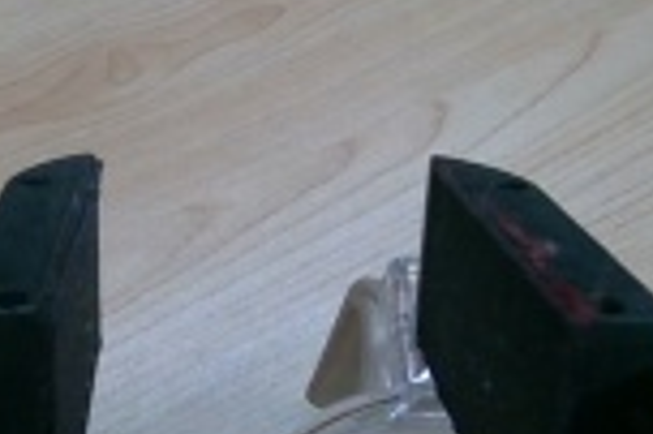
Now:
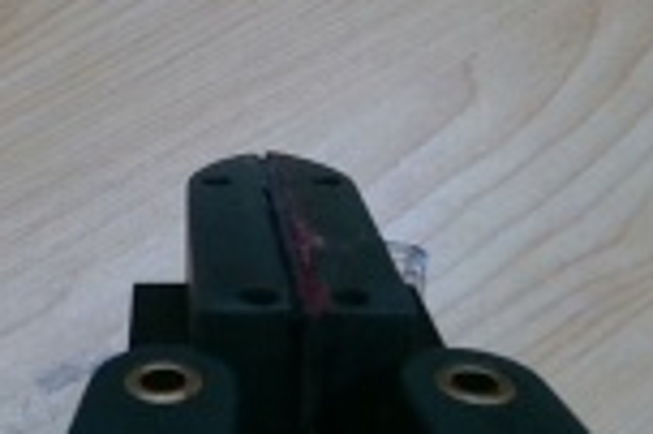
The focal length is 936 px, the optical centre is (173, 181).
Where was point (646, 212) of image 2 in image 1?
out of view
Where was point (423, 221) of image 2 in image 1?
out of view
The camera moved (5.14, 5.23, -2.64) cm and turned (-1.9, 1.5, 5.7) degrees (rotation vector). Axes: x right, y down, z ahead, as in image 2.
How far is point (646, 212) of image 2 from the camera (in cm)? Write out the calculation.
Match in image 1: out of view, so can't triangulate
Depth ≈ 24.0 cm
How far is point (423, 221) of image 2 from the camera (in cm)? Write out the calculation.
Match in image 1: out of view, so can't triangulate
Depth ≈ 23.9 cm
